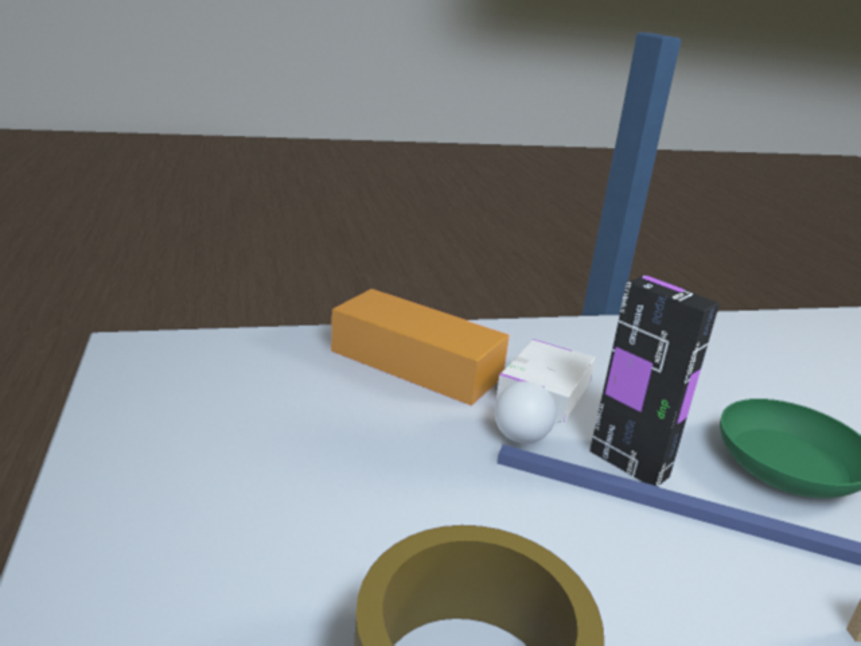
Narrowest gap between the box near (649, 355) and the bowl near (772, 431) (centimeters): 3.9
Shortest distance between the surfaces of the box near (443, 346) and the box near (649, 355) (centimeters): 8.6
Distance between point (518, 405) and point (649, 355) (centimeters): 8.5
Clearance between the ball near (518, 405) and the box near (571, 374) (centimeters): 1.2
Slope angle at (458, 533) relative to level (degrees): 1
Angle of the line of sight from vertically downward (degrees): 64
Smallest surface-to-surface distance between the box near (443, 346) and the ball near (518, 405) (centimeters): 2.6
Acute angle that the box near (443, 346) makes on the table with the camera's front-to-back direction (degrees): 61
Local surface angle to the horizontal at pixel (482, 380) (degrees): 90
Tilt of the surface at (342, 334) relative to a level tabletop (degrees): 90
